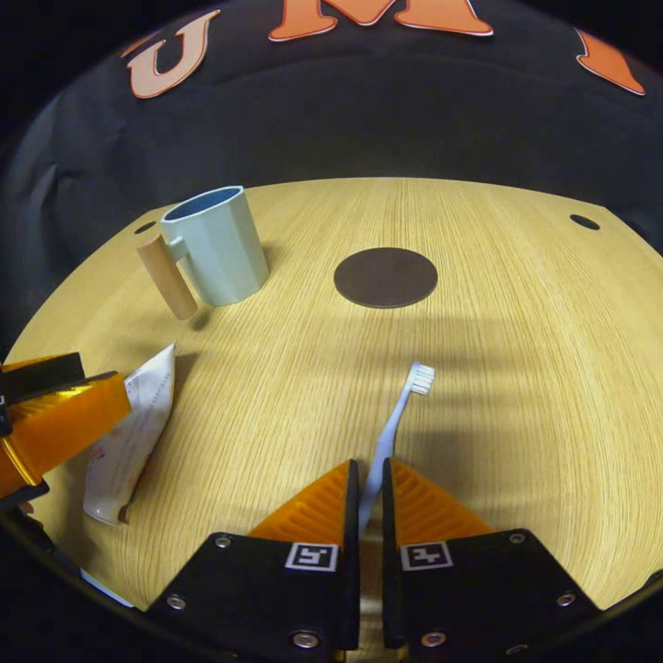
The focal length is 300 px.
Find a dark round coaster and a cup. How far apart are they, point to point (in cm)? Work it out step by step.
Dark round coaster: at (385, 277), depth ≈ 24.3 cm
Cup: at (209, 226), depth ≈ 17.3 cm
Difference across the image ≈ 13.1 cm
Depth difference = 24.3 - 17.3 = 7.0 cm
Total distance = √(difference across the image² + depth difference²) = √(13.1² + 7.0²) = 14.9 cm
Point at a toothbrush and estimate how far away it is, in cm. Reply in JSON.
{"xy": [418, 383], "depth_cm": 17.2}
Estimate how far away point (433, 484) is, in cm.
11.1
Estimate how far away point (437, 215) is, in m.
0.332
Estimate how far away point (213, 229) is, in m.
0.177
